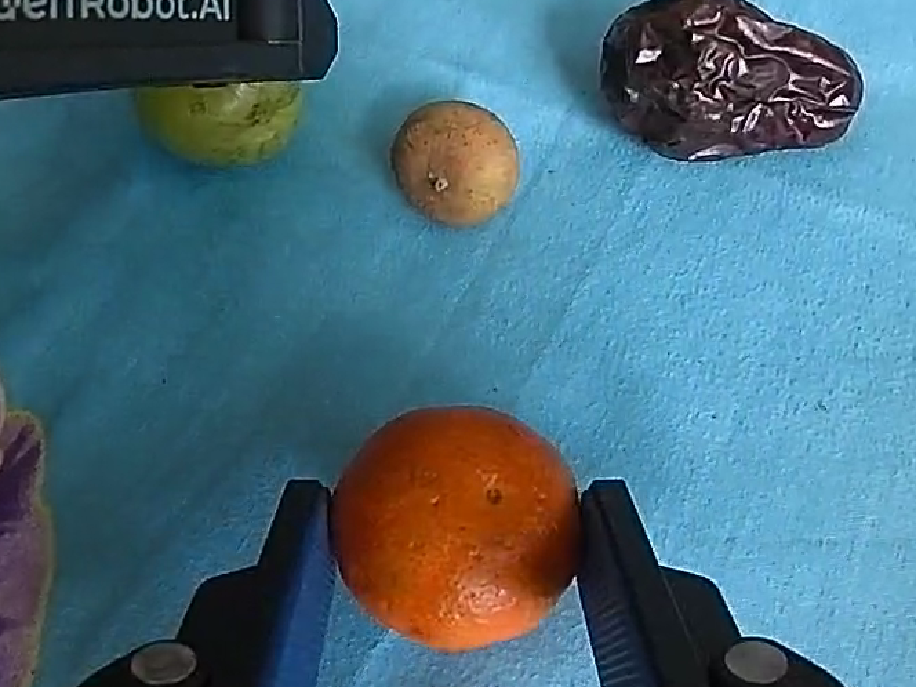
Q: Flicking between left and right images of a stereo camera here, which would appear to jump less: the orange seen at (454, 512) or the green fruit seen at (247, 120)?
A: the green fruit
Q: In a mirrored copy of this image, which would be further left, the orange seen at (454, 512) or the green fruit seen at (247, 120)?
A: the orange
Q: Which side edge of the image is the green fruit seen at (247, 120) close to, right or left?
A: left
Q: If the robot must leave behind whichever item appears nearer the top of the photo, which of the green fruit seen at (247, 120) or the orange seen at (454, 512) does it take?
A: the orange
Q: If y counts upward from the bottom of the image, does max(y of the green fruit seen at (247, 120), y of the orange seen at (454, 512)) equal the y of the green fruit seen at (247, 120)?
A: yes
